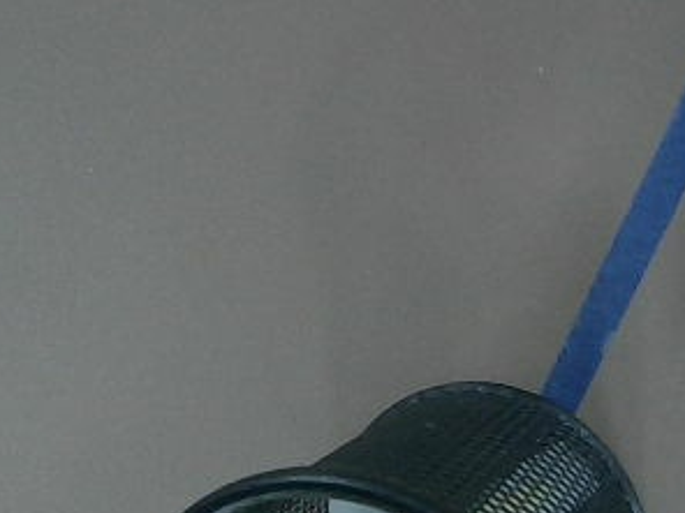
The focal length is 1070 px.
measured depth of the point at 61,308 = 32.2 cm
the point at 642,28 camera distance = 24.8 cm
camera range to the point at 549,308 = 26.3 cm
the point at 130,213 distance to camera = 31.0 cm
